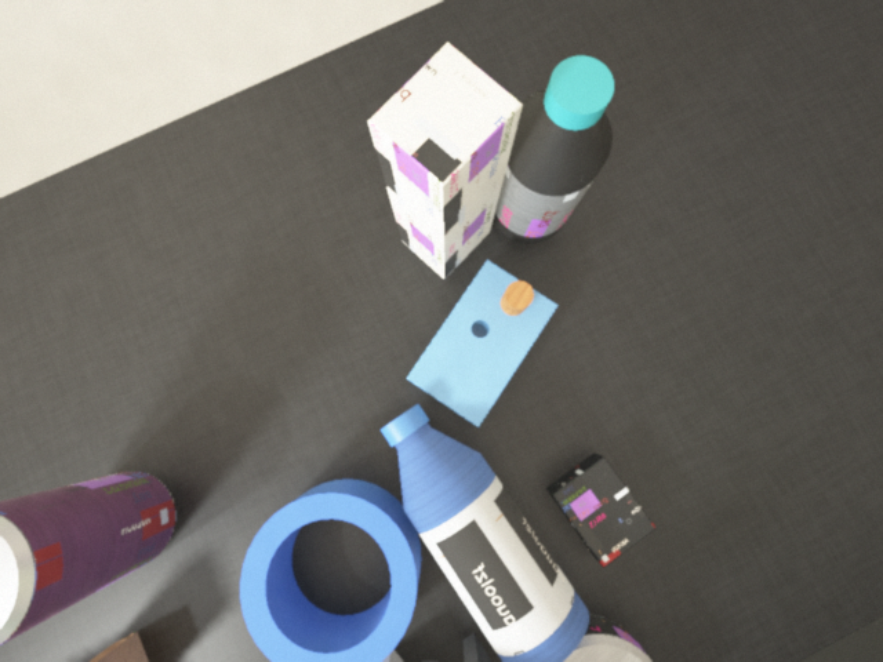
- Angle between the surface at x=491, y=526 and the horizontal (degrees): 24
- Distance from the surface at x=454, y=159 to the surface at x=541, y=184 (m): 0.08
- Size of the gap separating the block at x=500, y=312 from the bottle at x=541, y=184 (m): 0.03
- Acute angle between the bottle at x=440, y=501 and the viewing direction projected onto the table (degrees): 30
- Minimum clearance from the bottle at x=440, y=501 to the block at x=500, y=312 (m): 0.01
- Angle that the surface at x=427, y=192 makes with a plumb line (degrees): 0
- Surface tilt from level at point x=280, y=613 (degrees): 90
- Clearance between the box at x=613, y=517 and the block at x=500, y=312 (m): 0.07
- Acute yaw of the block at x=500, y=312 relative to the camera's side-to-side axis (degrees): 56
